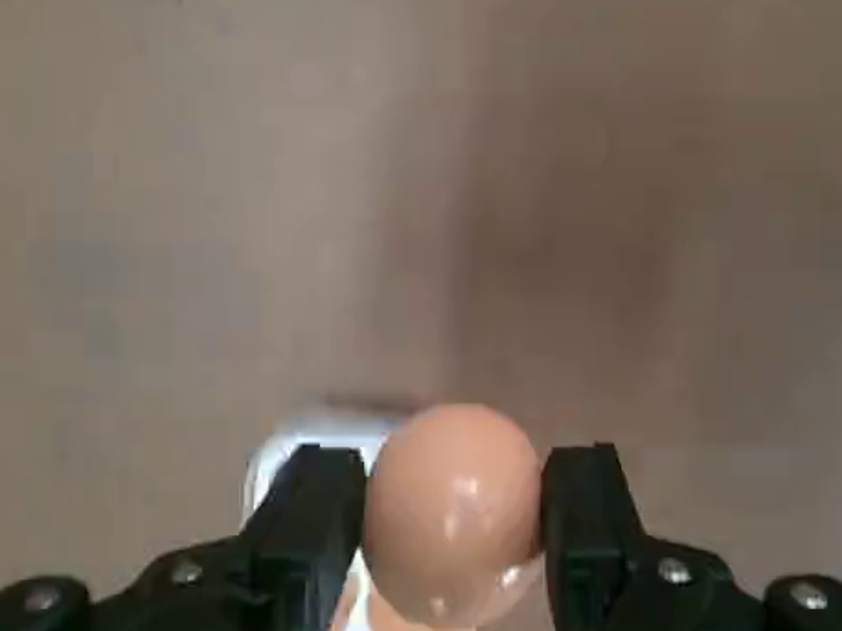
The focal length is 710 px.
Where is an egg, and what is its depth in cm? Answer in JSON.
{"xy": [453, 493], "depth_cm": 12.4}
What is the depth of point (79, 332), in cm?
29.9
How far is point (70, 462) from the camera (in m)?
0.31
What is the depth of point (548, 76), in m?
0.31
